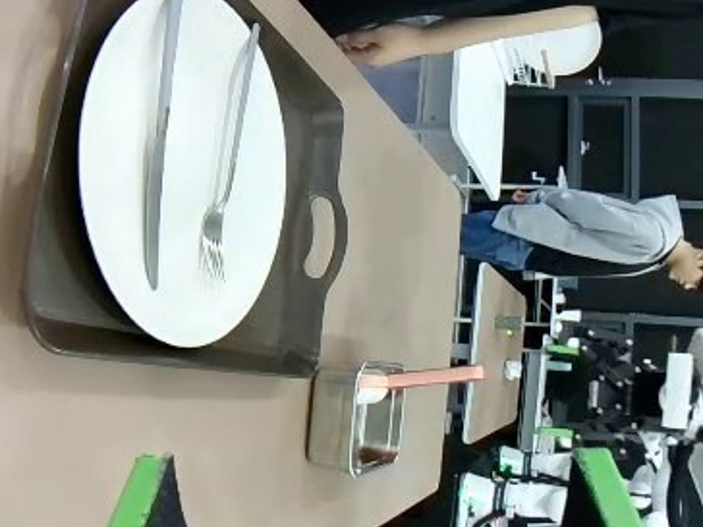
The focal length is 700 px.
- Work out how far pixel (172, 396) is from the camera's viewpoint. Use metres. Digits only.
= 0.505
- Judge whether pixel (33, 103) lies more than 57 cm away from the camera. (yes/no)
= no
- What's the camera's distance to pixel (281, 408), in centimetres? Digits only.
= 67.3
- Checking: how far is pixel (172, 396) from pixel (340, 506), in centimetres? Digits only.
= 39.7
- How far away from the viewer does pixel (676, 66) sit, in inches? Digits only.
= 165.6
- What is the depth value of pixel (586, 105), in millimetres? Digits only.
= 4445
